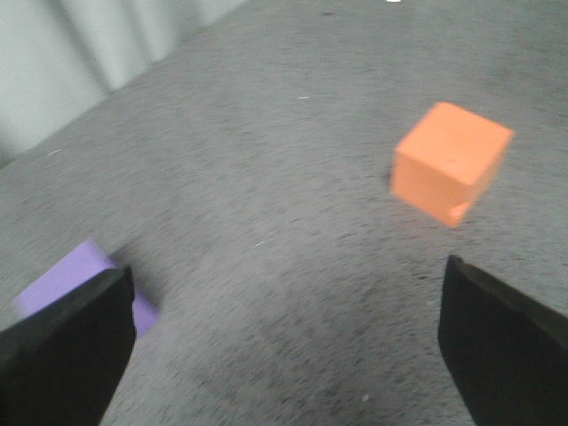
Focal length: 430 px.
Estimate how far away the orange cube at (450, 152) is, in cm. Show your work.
Physical size ≈ 8.8 cm
Opposite edges: (418, 209), (473, 112)
Size in pixels = sqrt((473 - 418)^2 + (209 - 112)^2) = 112 px
Distance from the camera = focal length * physical size / size in pixels = 430 * 8.8 / 112 = 33.8 cm
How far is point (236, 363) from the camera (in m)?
0.325
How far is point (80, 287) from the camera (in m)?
0.085
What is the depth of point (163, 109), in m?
0.500
